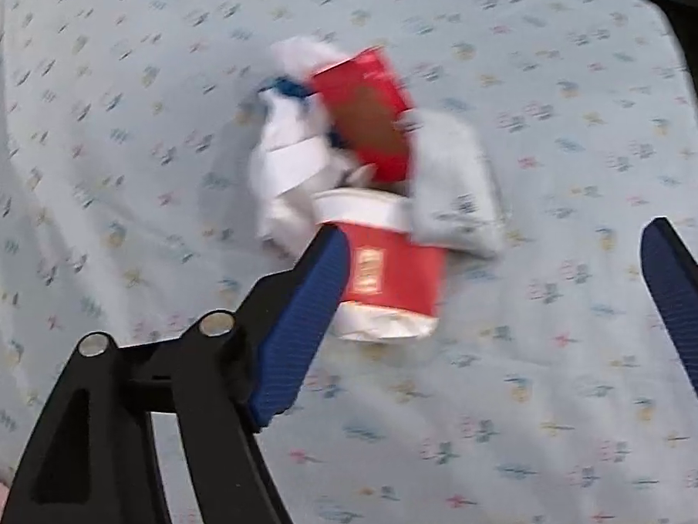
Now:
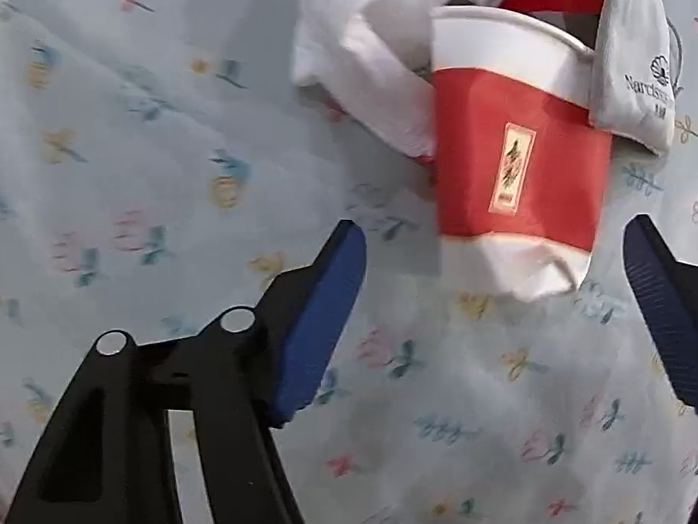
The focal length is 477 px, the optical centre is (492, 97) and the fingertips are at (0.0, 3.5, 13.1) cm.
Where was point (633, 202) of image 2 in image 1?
[477, 288]
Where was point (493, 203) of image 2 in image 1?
[356, 289]
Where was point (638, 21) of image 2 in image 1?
[440, 179]
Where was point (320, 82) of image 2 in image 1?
[272, 237]
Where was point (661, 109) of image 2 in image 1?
[466, 228]
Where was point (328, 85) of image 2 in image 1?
[275, 238]
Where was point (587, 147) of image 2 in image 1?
[421, 256]
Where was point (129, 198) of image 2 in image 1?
[175, 304]
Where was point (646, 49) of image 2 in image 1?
[449, 193]
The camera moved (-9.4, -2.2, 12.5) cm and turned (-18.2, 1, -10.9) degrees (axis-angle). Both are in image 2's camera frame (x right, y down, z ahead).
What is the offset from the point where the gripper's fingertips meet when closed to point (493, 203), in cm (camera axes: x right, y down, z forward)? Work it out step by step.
In image 1: (356, 289)
Lens distortion: too large to triangulate
Depth ~ 14.2 cm
Right of the camera = (x - centre x) * depth / focal length = (493 - 492) * 14.2 / 477 = 0.0 cm
Down from the camera = (y - centre y) * depth / focal length = (203 - 97) * 14.2 / 477 = 3.2 cm
Offset = (right, down, depth) - fingertips = (0.0, 3.2, 14.2) - (0.0, 3.5, 13.1) = (0.0, -0.3, 1.1) cm
Would closing now pinch that exact spot? maybe
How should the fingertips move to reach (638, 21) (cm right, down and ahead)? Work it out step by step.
In image 1: (440, 179)
Lens distortion: small
Without the rotation = (440, 179) rotated by (18.2, -1, 10.9) degrees = (431, 15)
Disparity in x = 431 - 638 = -207 px
Pixels from centre = 431 - 492 = -61 px
Depth = (focal length * move right - pixels from centre * move ahead) / disparity = (477 * (-9.4) - (-61) * 12.5) / (-207) = (-4483.8 - (-762.5)) / (-207) = -3721.3 / (-207) = 18.0 cm
Right of the camera ~ 5.7 cm
Down from the camera ~ -3.0 cm
Offset = (right, down, depth) - fingertips = (5.7, -3.0, 18.0) - (0.0, 3.5, 13.1) = (5.7, -6.5, 4.9) cm
Would closing now pinch that exact spot? no
